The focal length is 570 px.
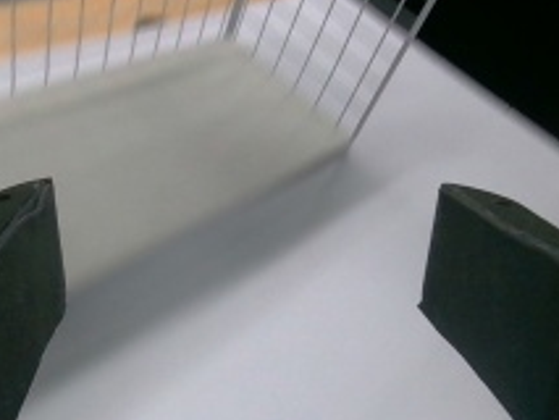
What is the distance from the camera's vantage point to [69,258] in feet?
1.001

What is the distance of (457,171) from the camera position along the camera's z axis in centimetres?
52.2

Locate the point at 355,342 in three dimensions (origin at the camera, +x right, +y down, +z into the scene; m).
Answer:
(0.046, 0.082, 0.355)

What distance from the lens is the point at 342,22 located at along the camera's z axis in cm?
64.5

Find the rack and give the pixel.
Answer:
(45,38)

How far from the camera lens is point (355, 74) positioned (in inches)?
22.73

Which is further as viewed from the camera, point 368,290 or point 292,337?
point 368,290

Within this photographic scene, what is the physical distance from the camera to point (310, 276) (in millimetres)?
378

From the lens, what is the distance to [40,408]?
25.9 cm

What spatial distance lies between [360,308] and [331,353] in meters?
0.043

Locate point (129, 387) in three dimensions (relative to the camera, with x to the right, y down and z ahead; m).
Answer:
(-0.077, 0.091, 0.283)

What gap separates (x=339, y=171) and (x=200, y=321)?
0.631 feet

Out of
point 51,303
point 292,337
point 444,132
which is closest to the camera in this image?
point 51,303

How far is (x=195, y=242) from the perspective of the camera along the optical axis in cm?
36.2

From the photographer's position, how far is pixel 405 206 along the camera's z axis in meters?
0.464

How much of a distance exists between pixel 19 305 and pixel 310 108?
41.7cm

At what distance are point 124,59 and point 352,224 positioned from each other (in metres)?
0.219

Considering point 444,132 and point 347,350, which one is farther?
point 444,132
